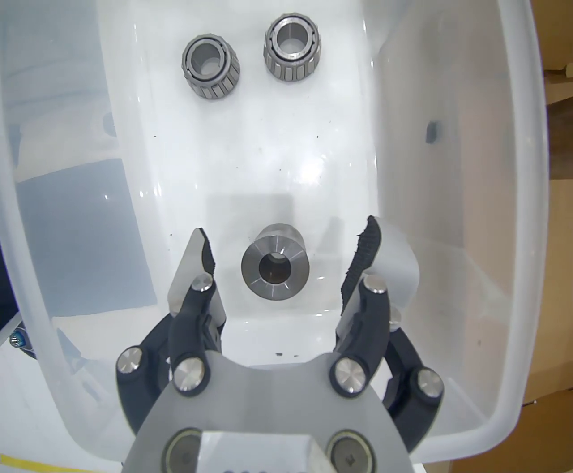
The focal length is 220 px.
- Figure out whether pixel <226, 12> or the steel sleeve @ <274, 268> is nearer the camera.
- The steel sleeve @ <274, 268>
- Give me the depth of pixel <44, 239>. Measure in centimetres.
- 18.4 centimetres
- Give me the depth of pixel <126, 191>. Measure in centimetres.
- 17.0 centimetres
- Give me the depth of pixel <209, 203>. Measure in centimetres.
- 16.6 centimetres
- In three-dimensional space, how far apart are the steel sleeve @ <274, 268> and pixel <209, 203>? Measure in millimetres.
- 82 millimetres
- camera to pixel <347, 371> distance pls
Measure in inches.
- 2.2 inches
